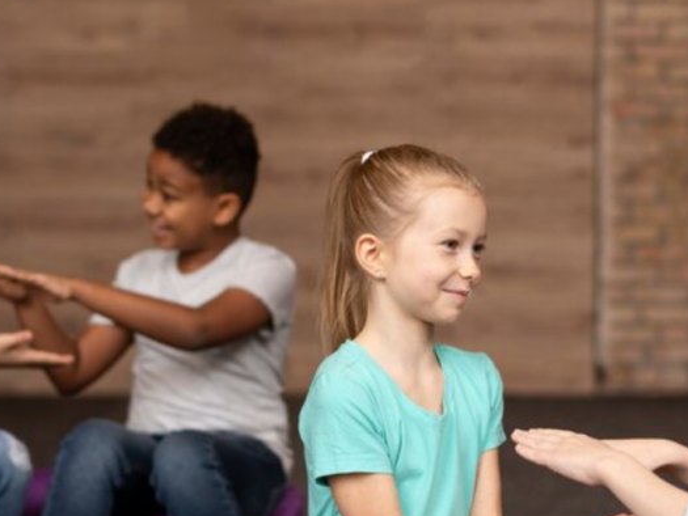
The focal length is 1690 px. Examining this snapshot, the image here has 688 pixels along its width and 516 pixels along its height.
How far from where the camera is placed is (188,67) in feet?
20.6

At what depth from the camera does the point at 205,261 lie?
3.26 m

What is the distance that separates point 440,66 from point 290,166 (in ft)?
2.23

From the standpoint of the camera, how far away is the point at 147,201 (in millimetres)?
3171

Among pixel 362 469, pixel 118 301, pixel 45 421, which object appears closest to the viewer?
pixel 362 469

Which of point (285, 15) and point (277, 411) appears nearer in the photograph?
point (277, 411)

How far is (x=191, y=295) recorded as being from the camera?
3.22 metres

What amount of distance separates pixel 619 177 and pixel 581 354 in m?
0.69

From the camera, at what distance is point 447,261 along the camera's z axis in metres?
2.07

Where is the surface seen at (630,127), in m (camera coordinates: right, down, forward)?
(1.08, -0.49, 6.36)

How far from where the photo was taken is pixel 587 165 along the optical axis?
6.40 metres

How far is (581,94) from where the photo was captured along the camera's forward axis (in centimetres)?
637

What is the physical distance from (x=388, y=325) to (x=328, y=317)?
121 millimetres

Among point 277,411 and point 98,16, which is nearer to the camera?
point 277,411

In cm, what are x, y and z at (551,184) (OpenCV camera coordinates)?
(78, -28, 639)

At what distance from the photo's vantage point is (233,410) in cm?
317

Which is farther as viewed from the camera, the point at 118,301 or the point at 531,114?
the point at 531,114

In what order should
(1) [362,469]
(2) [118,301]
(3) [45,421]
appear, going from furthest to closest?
1. (3) [45,421]
2. (2) [118,301]
3. (1) [362,469]

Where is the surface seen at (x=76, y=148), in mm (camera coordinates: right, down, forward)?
(-994, -407, 6321)

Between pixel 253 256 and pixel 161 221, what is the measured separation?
19cm

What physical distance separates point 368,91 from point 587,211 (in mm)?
949

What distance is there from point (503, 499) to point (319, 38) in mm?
2332

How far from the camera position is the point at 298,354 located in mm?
6364
